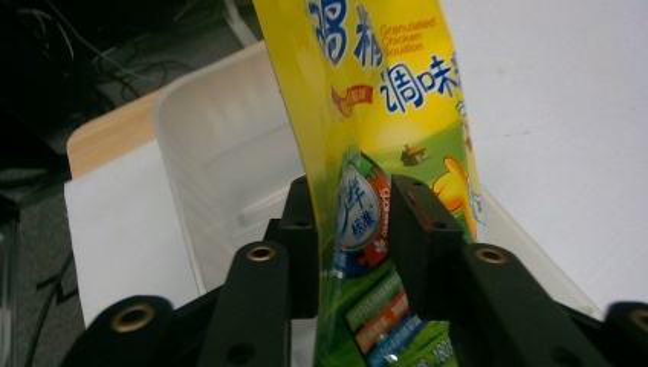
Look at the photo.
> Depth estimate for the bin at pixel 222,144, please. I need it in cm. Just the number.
23
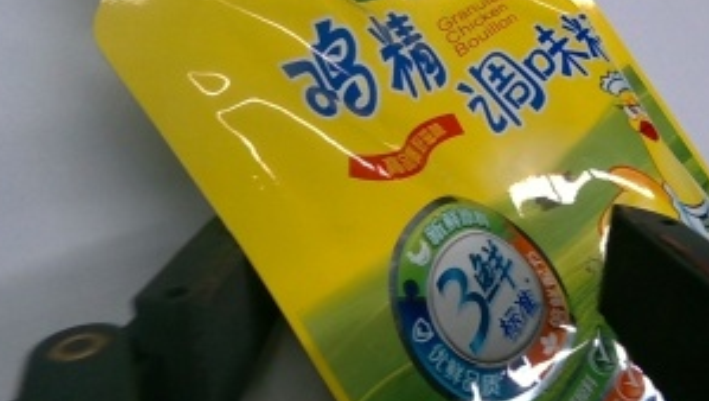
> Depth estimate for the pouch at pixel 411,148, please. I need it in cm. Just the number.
11
